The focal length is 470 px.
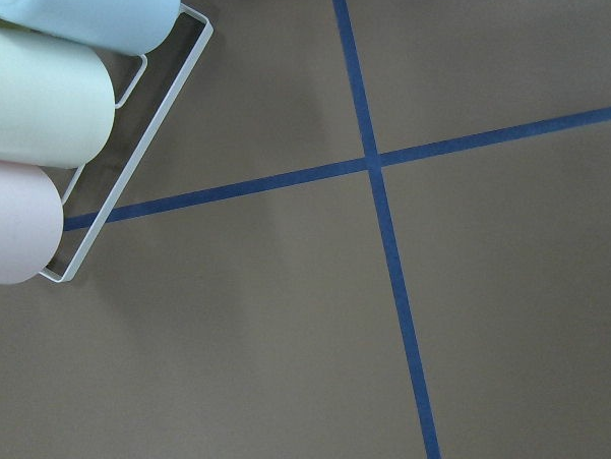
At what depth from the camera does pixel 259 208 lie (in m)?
0.357

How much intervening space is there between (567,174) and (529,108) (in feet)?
0.185

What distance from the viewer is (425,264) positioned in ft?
1.148

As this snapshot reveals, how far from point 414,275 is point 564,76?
0.184 metres

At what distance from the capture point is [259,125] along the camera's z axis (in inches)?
14.11

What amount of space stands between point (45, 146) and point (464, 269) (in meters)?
0.283

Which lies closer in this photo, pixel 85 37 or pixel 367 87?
pixel 85 37

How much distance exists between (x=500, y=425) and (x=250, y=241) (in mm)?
229

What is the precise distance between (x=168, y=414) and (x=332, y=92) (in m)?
0.272

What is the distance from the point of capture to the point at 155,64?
360 millimetres

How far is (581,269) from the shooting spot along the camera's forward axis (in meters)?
0.345

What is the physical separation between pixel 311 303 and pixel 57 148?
19.6 cm

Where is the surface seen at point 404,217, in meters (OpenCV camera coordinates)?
(0.073, -0.009, 0.352)

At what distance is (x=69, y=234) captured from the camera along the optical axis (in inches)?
14.21

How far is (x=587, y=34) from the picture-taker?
1.146 ft

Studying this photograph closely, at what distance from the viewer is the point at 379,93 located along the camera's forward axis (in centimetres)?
35.5

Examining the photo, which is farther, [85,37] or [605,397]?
[605,397]

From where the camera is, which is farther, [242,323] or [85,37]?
[242,323]

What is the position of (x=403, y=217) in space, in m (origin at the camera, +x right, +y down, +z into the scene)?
(0.073, -0.009, 0.352)

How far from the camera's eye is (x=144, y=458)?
35.5 cm

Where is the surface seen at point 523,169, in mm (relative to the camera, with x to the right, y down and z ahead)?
(161, -44, 349)
